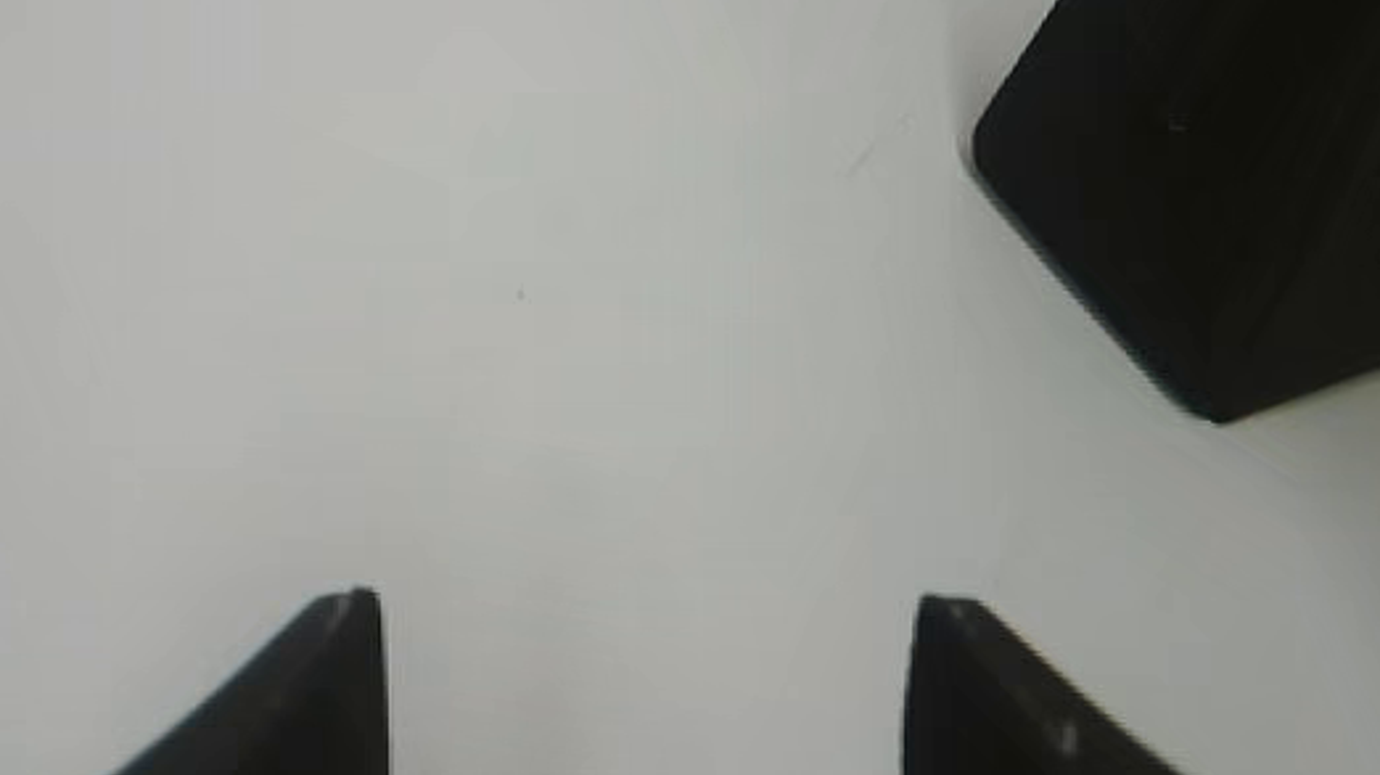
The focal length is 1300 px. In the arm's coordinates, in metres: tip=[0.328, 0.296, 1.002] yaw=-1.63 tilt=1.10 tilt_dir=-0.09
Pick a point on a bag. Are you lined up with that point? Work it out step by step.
Bag: at (1254, 125)
Spot straight below the gripper: below the picture
Offset right in the picture ~ 0.203 m
Offset up in the picture ~ 0.276 m
Picture right, in the arm's axes = (cos(yaw), sin(yaw)) = (cos(-1.63), sin(-1.63)) = (-0.059, -0.998)
Picture up, in the arm's axes = (-sin(yaw), cos(yaw)) = (0.998, -0.059)
Move = offset right * picture right + offset up * picture up = 0.203 * (-0.059, -0.998) + 0.276 * (0.998, -0.059) = (0.263, -0.219) m
Goal = tip + move = (0.328, 0.296) + (0.263, -0.219) = (0.591, 0.077) m
Distance to move = sqrt(0.263**2 + (-0.219)**2) = 0.342 m
Lined up (within 0.02 m)? 0.342 >= 0.02, so no
